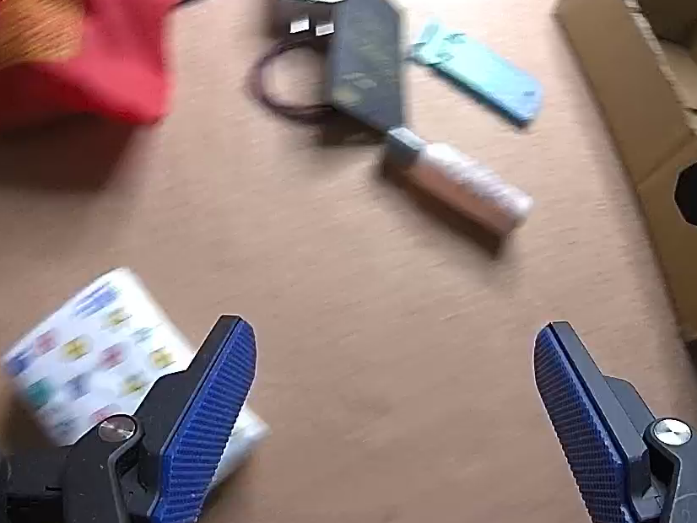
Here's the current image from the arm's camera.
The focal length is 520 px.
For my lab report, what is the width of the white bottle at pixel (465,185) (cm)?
2.3 cm

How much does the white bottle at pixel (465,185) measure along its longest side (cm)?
7.2 cm

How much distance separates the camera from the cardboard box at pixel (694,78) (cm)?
38.8 cm

